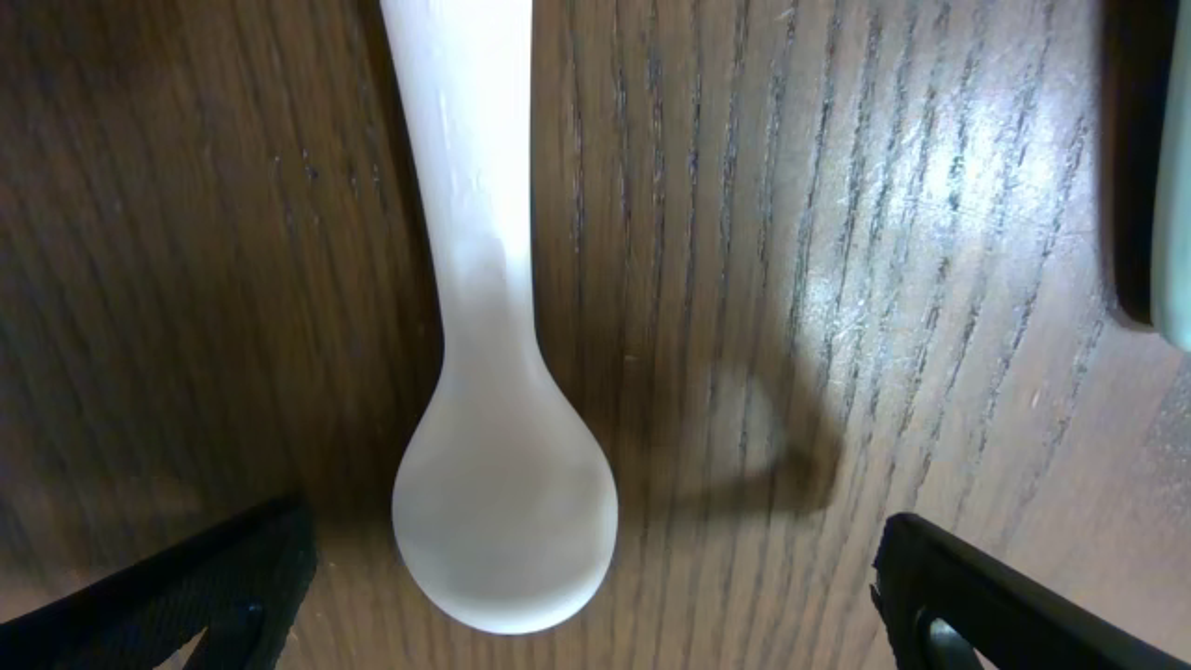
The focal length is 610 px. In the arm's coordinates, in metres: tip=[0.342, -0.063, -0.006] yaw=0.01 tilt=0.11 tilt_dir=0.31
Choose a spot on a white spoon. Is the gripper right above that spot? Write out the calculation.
White spoon: at (503, 490)
Going straight down, the gripper lands at: (588, 553)
Offset right in the image ≈ -0.013 m
Offset up in the image ≈ 0.012 m
Image right, in the arm's axes = (cos(yaw), sin(yaw)) = (cos(0.01), sin(0.01)) = (1.000, 0.010)
Image up, in the arm's axes = (-sin(yaw), cos(yaw)) = (-0.010, 1.000)
Move = offset right * image right + offset up * image up = -0.013 * (1.000, 0.010) + 0.012 * (-0.010, 1.000) = (-0.013, 0.012) m
New position = tip + move = (0.342, -0.063) + (-0.013, 0.012) = (0.329, -0.051) m
Distance to move = sqrt((-0.013)^2 + 0.012^2) = 0.018 m
Lined up (within 0.02 m)? 0.018 < 0.02, so yes
